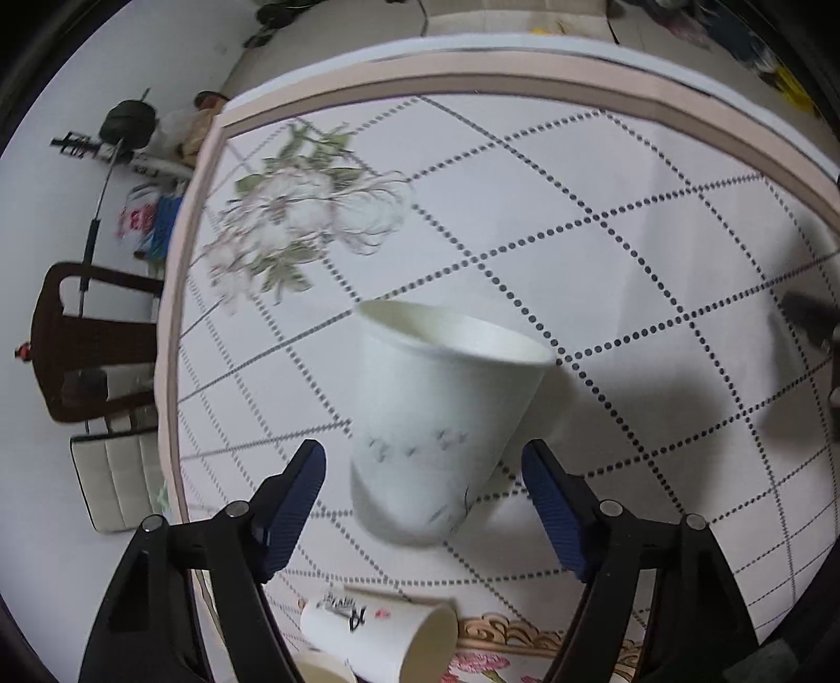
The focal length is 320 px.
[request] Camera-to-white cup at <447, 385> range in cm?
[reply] 8.9 cm
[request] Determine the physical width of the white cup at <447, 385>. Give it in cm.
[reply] 5.6 cm
